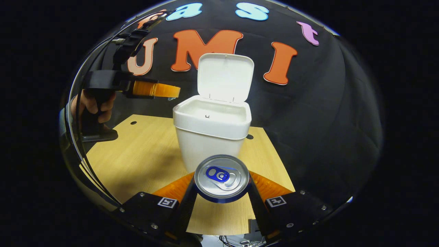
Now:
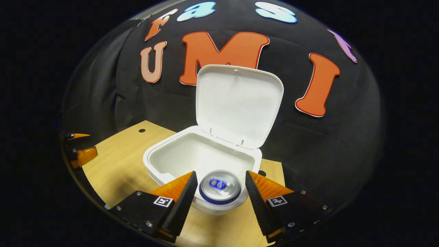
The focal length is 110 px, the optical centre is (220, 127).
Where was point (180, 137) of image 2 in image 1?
[188, 103]
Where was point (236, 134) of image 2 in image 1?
[228, 95]
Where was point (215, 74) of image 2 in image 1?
[211, 59]
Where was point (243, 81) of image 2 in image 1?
[230, 62]
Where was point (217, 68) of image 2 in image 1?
[212, 55]
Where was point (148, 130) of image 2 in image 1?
[139, 121]
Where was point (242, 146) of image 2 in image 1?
[233, 102]
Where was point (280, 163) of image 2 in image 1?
[262, 128]
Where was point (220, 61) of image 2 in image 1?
[205, 52]
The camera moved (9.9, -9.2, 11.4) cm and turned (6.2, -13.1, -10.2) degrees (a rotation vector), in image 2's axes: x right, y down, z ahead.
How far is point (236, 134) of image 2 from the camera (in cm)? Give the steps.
Same point in image 1: (228, 95)
Lens distortion: too large to triangulate
Estimated depth ≈ 25.4 cm
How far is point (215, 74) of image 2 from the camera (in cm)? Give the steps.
Same point in image 1: (211, 59)
Lens distortion: too large to triangulate
Estimated depth ≈ 20.6 cm
